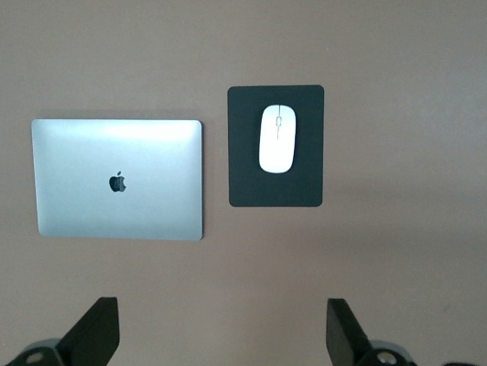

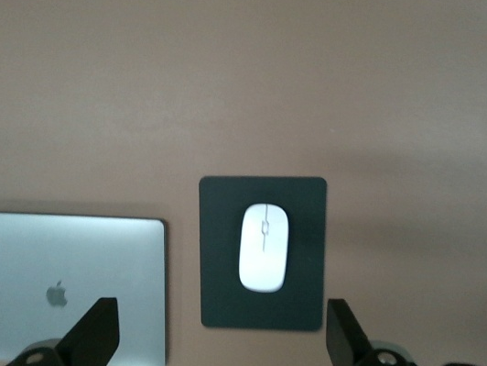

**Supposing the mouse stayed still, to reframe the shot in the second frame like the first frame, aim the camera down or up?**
down

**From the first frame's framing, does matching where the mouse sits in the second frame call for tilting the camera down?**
no

